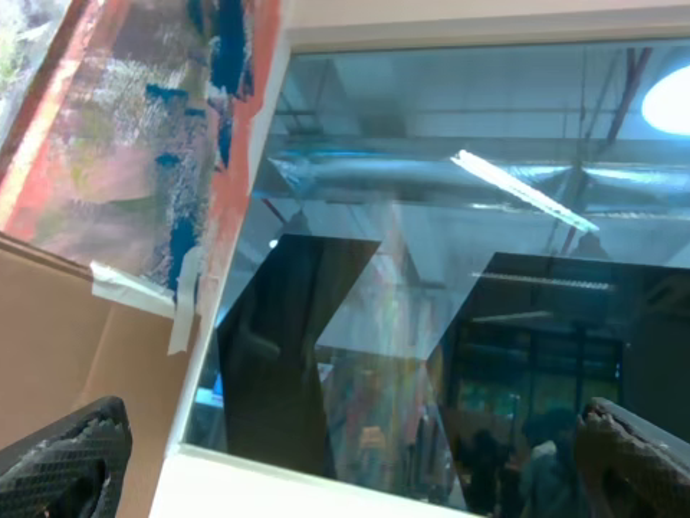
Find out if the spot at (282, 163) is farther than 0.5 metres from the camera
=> Yep.
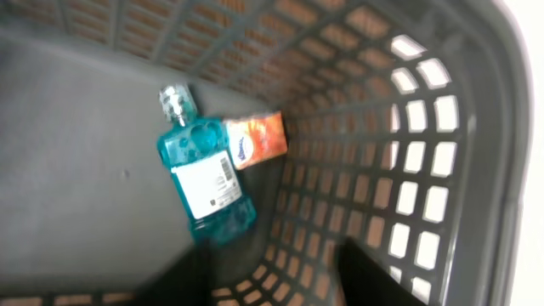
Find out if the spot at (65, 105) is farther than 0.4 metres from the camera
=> Nope.
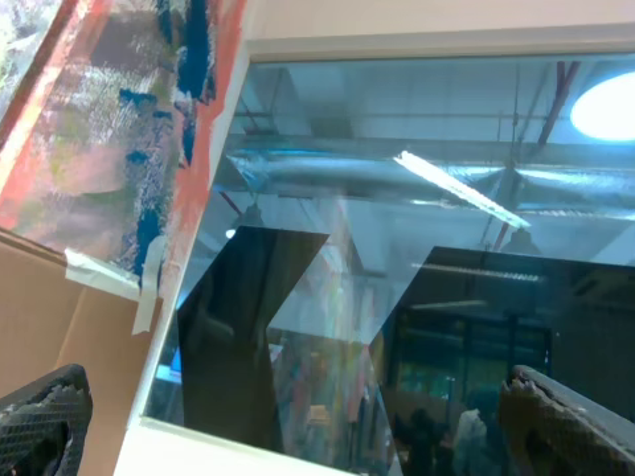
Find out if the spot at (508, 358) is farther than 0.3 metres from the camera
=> Yep.
